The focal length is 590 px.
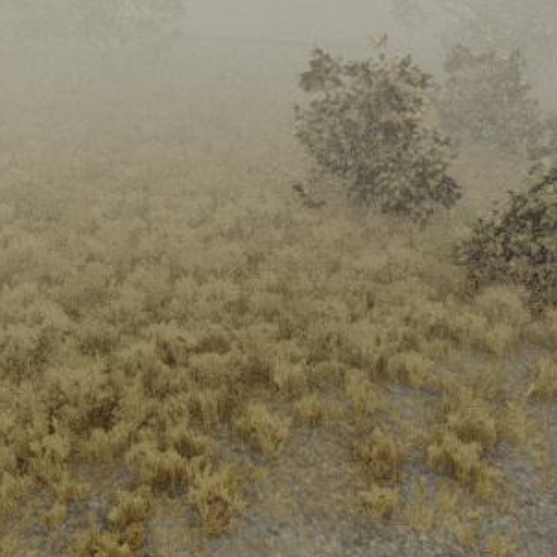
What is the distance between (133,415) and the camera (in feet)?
22.2

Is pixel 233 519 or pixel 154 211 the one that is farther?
pixel 154 211

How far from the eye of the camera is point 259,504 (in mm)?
5879

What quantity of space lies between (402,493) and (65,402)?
3877mm

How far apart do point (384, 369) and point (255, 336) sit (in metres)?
1.85

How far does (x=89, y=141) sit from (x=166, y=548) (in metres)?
13.9

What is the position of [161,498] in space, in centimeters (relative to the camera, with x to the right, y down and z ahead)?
(-118, 215, 581)

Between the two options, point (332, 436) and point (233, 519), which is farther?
point (332, 436)

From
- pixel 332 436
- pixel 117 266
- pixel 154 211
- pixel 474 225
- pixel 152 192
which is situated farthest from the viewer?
pixel 152 192

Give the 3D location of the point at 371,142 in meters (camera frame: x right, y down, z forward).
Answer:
(1.93, -2.95, 12.89)

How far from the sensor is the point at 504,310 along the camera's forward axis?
32.9ft

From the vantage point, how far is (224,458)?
644 centimetres

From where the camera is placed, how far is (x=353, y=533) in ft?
19.1

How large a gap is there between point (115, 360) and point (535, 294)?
691cm

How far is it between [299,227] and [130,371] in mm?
5970

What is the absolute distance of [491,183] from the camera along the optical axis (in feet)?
55.8

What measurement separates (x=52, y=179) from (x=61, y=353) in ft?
24.5

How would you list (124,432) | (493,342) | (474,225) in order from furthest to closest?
(474,225), (493,342), (124,432)

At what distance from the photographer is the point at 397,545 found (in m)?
5.78

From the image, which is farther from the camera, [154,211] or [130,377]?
[154,211]

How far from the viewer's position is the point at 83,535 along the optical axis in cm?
487

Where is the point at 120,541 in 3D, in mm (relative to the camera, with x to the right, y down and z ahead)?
(-1399, 2277, 5118)
